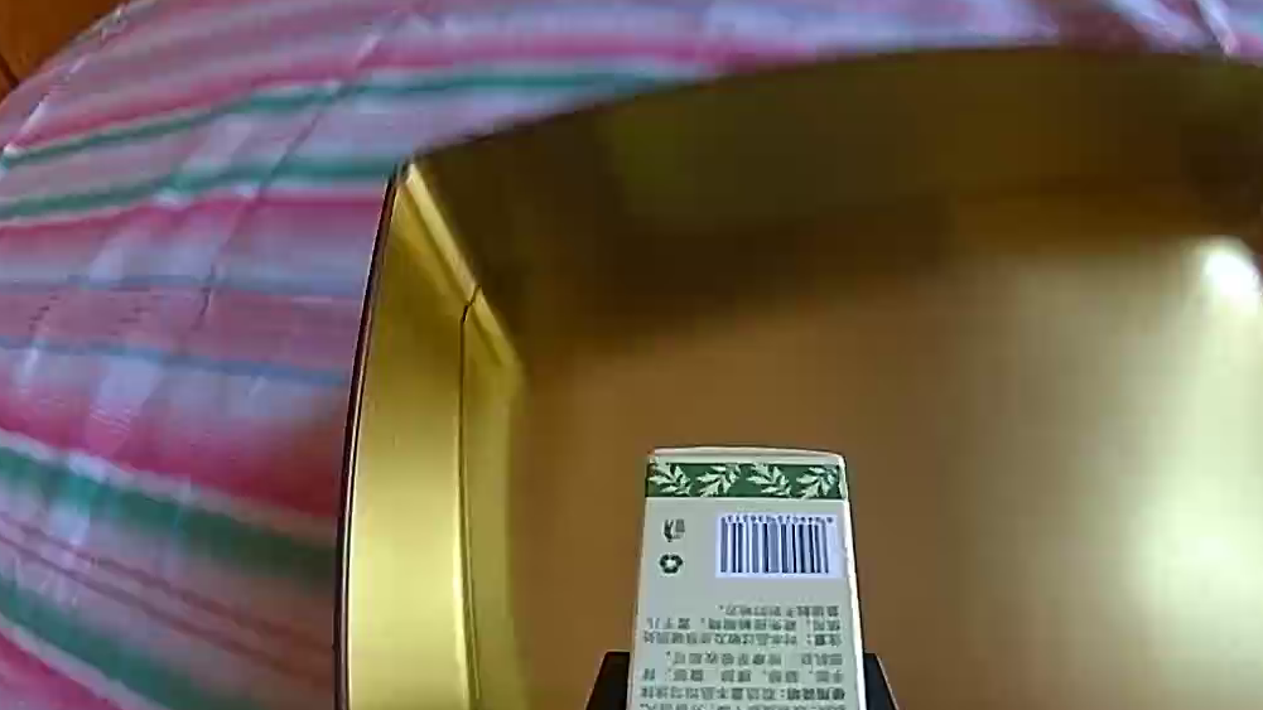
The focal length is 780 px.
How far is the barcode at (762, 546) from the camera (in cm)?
10.6
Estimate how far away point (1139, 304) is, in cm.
18.5
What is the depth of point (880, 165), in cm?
18.9
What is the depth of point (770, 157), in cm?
18.1
